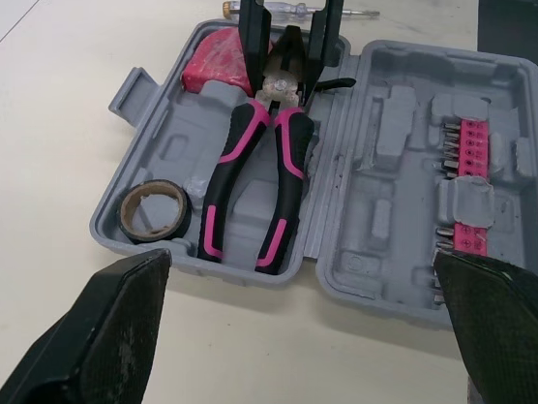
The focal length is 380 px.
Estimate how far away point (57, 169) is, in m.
0.258
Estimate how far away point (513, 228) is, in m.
0.212
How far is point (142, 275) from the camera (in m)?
0.082
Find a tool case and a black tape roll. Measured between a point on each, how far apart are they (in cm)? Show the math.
Tool case: pixel (377, 198), depth: about 22.5 cm
Black tape roll: pixel (158, 186), depth: about 22.8 cm
Gap across the image: about 13.0 cm
Depth gap = 22.8 - 22.5 = 0.3 cm
Total distance = sqrt(gap across the image^2 + depth gap^2) = sqrt(13.0^2 + 0.3^2) = 13.0 cm
